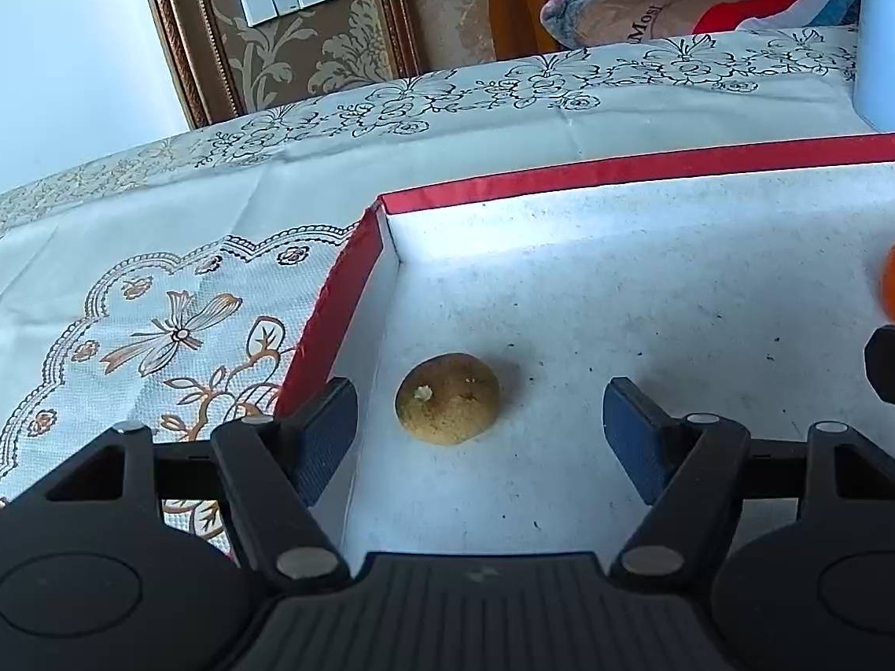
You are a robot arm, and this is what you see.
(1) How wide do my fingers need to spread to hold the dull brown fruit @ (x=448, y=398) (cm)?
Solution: The dull brown fruit @ (x=448, y=398): about 3.1cm.
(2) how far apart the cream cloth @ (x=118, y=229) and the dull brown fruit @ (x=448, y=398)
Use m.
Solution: It comes to 0.327m.
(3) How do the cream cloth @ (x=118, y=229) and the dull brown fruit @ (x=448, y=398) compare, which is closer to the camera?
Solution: It looks like the dull brown fruit is nearer.
